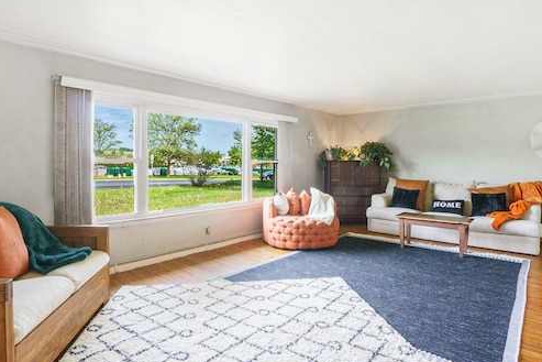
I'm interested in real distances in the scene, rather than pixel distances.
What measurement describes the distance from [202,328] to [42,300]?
1059 mm

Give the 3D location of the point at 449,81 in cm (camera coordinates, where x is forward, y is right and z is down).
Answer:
(460, 248, -139)

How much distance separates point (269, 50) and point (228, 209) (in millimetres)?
2567

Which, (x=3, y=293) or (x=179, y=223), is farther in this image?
(x=179, y=223)

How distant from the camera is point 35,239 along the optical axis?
8.25 feet

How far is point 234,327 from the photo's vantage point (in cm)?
243

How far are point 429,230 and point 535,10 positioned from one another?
3.54 m

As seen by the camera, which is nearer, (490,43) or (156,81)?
(490,43)

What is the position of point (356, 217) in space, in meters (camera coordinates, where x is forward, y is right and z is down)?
(6.63, 1.71, 0.72)

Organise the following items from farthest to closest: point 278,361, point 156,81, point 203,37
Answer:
1. point 156,81
2. point 203,37
3. point 278,361

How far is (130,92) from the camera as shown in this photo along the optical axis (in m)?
3.73

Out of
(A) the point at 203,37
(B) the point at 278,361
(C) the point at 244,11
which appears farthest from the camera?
(A) the point at 203,37

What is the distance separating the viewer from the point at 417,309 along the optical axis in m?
2.80

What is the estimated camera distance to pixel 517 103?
5491 mm

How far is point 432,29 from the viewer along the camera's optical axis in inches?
110

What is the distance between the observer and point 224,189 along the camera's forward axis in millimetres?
5164

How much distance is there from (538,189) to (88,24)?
614 centimetres

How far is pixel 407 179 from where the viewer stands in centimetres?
636

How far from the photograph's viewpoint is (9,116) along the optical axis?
9.53 ft

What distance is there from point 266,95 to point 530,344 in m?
4.38

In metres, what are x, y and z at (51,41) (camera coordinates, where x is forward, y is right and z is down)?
(2.98, -2.08, -1.32)

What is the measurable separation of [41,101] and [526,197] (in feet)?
21.0

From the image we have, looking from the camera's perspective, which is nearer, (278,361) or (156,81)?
(278,361)
